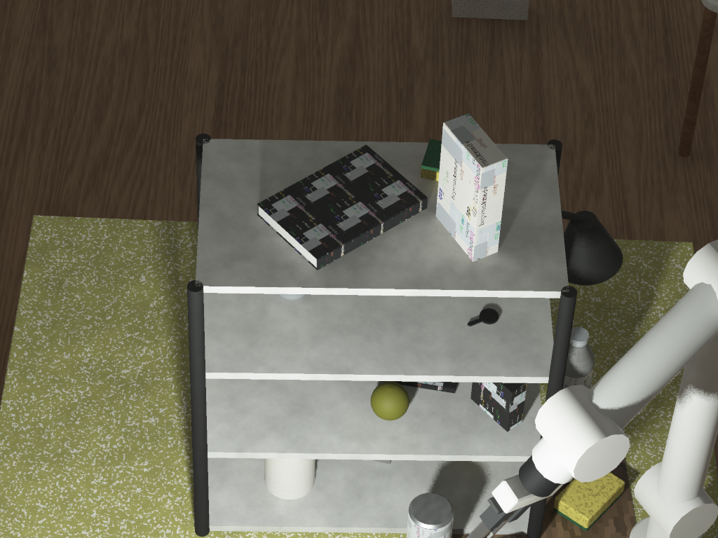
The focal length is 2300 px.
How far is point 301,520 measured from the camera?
3451 mm

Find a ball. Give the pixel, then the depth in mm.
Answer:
(390, 401), 3322 mm

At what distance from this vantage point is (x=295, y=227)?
310.7 centimetres

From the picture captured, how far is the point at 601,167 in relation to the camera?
5.158 meters

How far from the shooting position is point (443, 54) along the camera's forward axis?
540.3cm

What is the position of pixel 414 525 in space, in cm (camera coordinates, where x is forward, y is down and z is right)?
(332.6, 37.0, 8.0)

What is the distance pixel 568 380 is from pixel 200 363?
672 mm

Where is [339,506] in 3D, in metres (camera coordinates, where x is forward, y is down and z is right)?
(3.470, 0.359, -0.029)

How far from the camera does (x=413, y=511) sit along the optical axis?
3.332 m

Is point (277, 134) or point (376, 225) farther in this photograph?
point (277, 134)

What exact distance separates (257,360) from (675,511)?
63.9 cm

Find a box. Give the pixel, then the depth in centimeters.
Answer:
[471, 187], 302.3 centimeters

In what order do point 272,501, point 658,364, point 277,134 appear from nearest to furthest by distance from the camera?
point 658,364, point 272,501, point 277,134

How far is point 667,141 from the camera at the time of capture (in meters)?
5.223

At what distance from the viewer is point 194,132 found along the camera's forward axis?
519.5 centimetres

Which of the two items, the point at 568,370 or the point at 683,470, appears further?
the point at 568,370

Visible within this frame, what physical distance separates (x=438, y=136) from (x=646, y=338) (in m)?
2.276

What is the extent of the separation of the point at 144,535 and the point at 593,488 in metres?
0.681

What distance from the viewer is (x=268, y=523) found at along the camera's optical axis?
3444 mm
